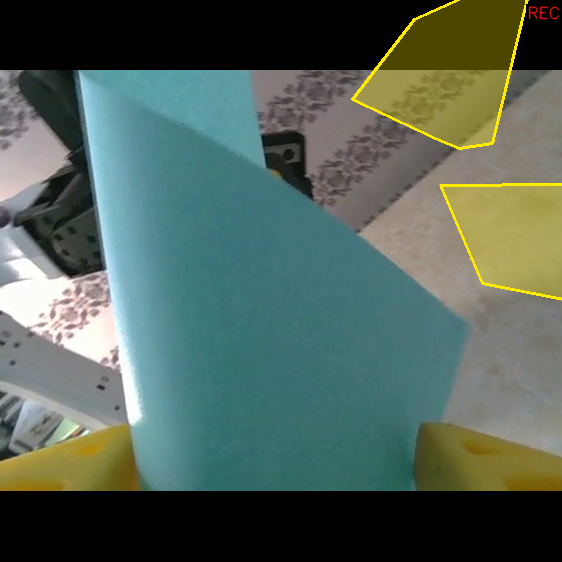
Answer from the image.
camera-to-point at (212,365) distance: 3.0 in
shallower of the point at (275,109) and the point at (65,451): the point at (65,451)
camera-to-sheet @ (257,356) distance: 3.0 in
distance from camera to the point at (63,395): 18.6 in
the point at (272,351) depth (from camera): 3.0 in
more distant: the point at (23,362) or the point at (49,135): the point at (49,135)
